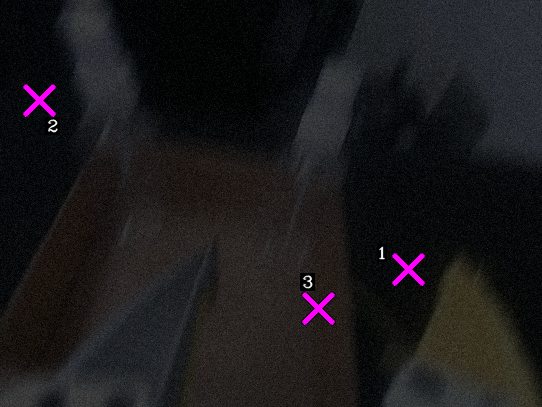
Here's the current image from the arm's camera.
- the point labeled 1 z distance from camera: 10.8 inches.
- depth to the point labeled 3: 9.3 inches.
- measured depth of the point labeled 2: 13.1 inches.
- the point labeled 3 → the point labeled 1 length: 3.2 inches.
